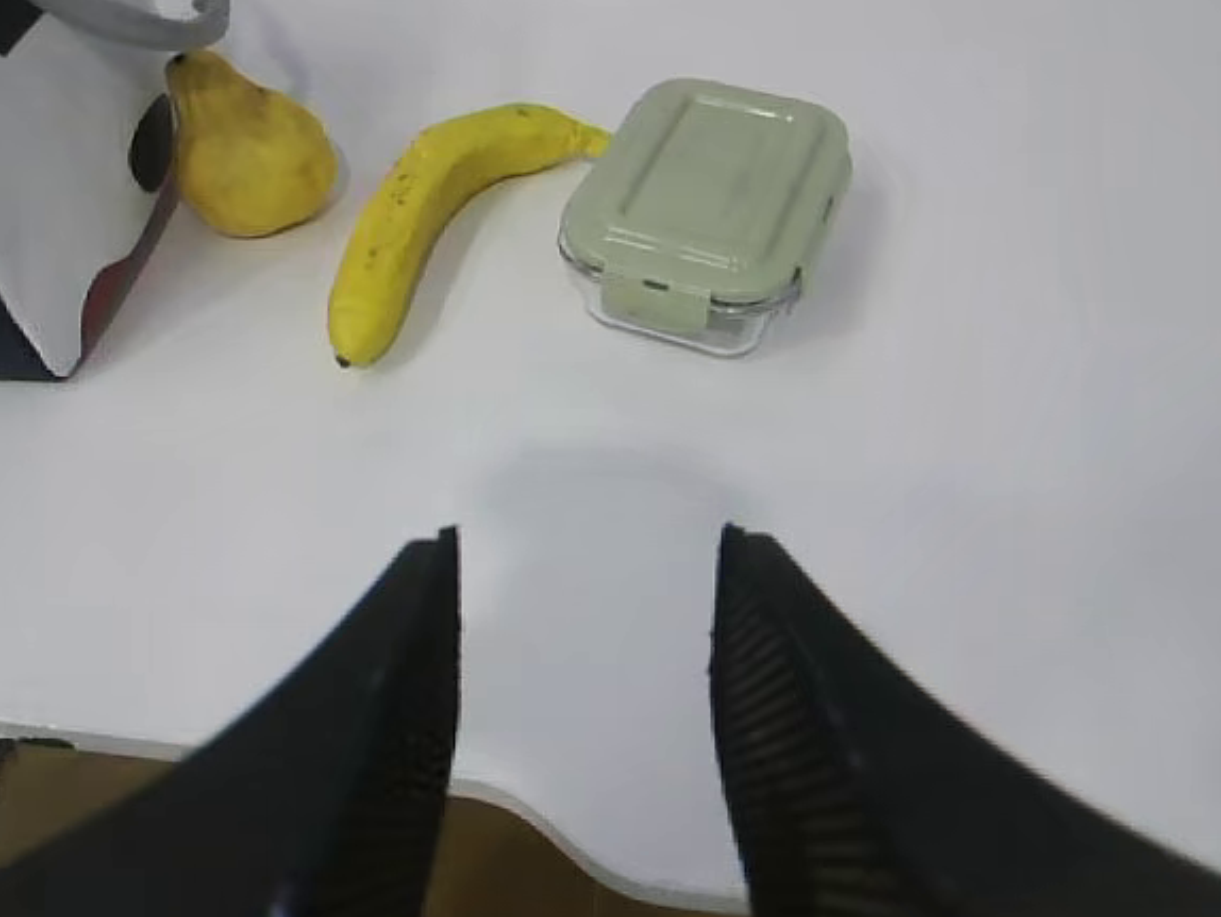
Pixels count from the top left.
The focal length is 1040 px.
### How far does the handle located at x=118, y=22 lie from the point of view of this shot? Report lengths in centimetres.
40.5 cm

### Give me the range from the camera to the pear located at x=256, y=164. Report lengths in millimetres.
475 mm

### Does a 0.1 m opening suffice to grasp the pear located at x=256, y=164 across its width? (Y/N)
Y

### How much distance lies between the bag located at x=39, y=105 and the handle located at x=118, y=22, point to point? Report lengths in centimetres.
4.4 cm

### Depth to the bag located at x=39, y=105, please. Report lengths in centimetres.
40.4 cm

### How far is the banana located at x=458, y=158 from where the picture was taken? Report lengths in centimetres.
50.0 cm

